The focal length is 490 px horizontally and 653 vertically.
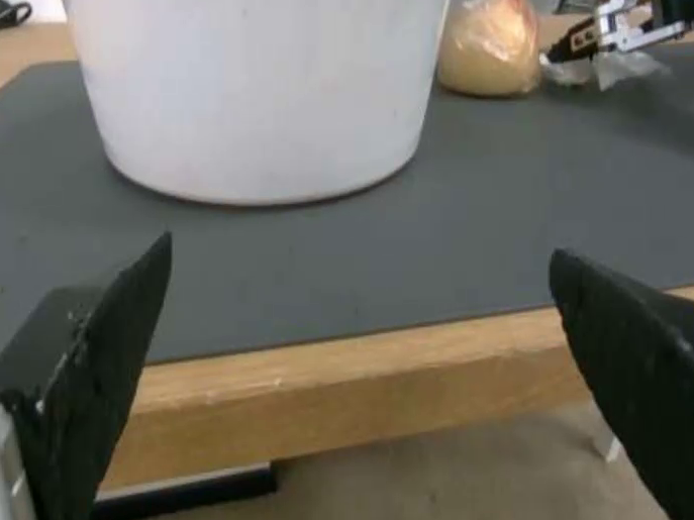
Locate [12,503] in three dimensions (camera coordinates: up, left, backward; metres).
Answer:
(-0.026, 0.047, -0.065)

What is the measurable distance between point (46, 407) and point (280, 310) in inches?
4.18

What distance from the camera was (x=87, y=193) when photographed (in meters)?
0.236

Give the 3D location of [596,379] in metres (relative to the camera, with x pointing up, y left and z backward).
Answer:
(-0.020, -0.055, -0.110)

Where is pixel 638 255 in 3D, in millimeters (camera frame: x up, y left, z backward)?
(1, -128, -220)

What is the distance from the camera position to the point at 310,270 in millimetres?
198

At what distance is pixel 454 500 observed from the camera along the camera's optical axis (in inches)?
42.69

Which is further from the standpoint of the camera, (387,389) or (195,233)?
(195,233)

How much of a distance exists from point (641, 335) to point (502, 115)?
286mm

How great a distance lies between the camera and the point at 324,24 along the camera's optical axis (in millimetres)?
191

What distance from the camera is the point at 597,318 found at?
10.9 cm

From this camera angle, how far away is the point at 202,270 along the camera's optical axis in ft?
0.628

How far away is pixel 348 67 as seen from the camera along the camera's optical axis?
0.672ft

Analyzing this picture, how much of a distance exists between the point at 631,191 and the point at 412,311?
16.3 cm

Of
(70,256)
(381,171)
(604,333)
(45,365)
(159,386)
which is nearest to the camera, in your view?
(45,365)

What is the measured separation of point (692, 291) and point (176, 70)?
0.221 m

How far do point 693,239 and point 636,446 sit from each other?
0.176 meters

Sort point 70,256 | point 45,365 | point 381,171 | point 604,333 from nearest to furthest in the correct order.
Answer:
1. point 45,365
2. point 604,333
3. point 70,256
4. point 381,171

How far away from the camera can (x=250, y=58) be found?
0.190 m

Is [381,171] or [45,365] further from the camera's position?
[381,171]

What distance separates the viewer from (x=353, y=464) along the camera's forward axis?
1.137 meters

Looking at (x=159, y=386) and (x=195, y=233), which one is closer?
(x=159, y=386)

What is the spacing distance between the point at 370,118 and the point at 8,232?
6.48 inches
